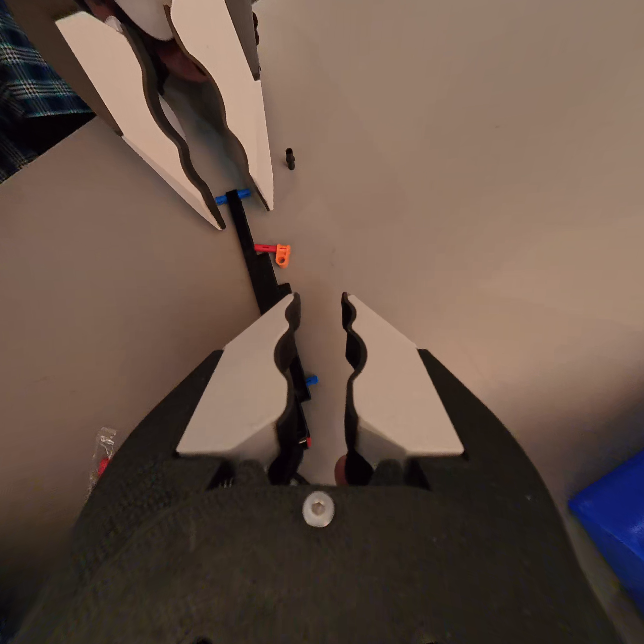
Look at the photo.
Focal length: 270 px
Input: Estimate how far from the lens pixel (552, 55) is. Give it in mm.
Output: Maybe 199 mm.
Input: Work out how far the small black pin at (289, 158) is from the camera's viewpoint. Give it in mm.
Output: It's about 183 mm away.
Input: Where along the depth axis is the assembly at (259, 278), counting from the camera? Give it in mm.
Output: Roughly 183 mm.
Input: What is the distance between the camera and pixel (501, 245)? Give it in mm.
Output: Roughly 191 mm from the viewpoint.
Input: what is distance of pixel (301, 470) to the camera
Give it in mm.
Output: Roughly 182 mm from the viewpoint.
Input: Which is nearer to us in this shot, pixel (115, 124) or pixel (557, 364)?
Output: I'd say pixel (115, 124).
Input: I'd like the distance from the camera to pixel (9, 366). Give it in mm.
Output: 183 mm.
